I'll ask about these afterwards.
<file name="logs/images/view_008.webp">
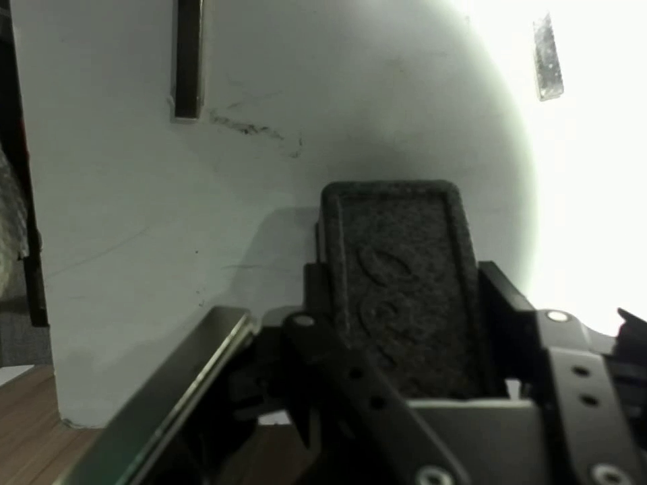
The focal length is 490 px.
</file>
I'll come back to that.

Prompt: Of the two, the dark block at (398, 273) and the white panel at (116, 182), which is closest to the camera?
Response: dark block

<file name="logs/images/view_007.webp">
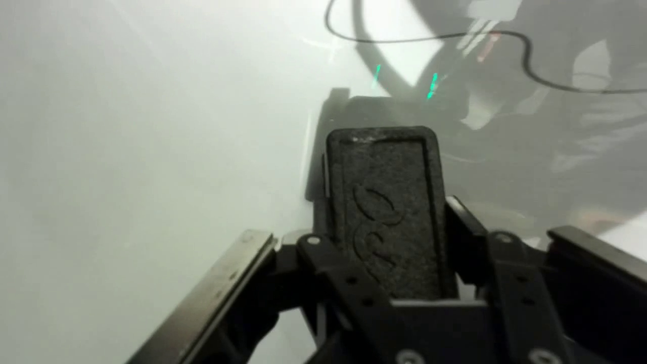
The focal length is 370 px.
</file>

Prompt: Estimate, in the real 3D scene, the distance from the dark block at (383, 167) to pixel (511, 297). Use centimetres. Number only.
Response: 8.2

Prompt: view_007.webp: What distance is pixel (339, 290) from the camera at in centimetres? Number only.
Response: 9.1

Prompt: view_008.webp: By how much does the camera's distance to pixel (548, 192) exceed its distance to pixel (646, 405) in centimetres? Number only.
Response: 8.5

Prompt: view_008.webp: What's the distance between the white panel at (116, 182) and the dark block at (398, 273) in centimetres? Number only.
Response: 13.3

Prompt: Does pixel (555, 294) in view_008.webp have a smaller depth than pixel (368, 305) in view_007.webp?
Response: No.

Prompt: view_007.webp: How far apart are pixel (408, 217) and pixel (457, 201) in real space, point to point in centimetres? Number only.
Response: 2.3

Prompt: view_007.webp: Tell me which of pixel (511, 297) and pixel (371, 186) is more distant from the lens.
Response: pixel (371, 186)

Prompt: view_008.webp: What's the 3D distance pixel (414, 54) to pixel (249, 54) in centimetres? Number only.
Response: 6.8

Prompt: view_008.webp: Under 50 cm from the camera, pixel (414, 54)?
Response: Yes.

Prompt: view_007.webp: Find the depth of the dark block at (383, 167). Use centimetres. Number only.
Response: 16.2

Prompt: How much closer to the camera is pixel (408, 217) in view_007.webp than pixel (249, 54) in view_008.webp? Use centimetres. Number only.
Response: 5.2

